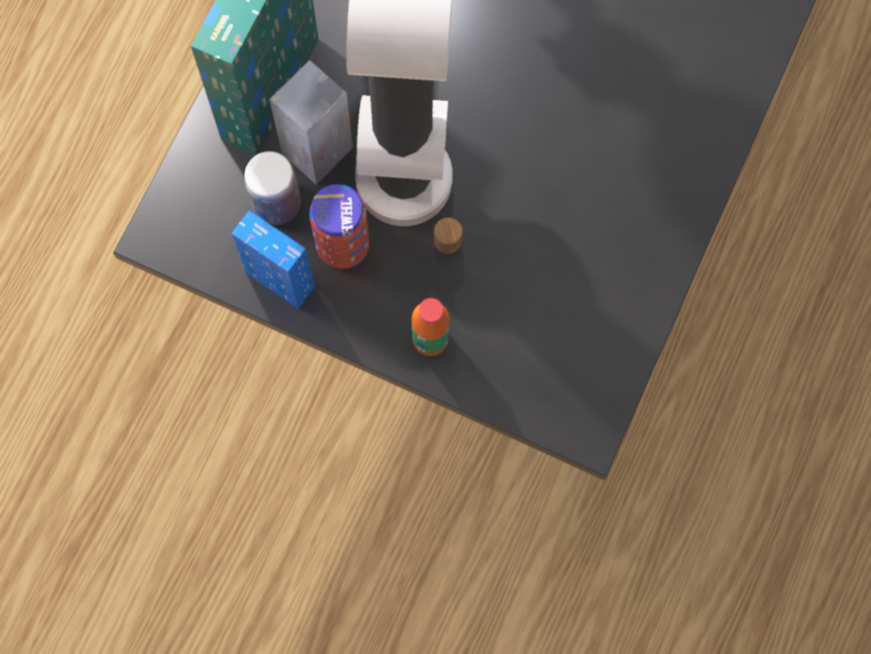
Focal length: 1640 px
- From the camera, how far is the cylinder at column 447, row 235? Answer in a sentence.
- The z-distance from the camera to the cylinder at column 447, row 235 is 7.2 feet.
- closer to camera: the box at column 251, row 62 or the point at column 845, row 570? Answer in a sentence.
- In the depth comparison of the box at column 251, row 62 and the point at column 845, row 570, the closer one is the box at column 251, row 62.
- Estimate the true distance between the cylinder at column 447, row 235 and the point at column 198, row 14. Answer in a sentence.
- The vector from the cylinder at column 447, row 235 to the point at column 198, row 14 has a length of 4.1 feet.
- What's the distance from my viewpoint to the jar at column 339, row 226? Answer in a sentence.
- Along the camera's viewing axis, the jar at column 339, row 226 is 6.9 feet out.
